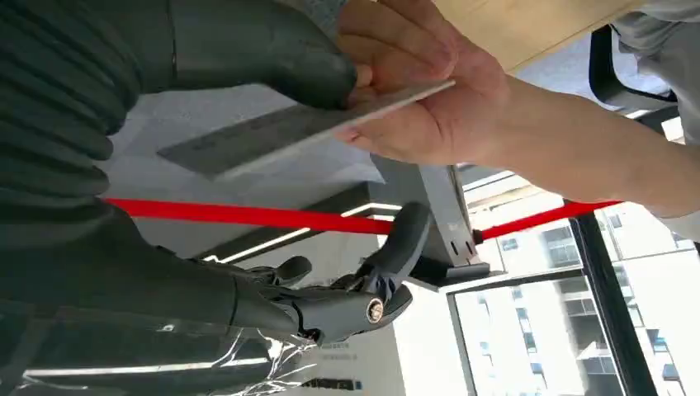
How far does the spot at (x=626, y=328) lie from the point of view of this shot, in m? 2.548 meters.
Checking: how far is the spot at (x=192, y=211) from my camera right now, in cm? 72.3 centimeters.
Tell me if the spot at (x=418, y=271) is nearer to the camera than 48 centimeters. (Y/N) N.
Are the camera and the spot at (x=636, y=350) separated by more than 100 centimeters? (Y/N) Y.
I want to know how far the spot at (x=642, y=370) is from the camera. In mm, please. 2466 millimeters.
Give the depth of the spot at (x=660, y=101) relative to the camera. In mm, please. 846 millimeters.
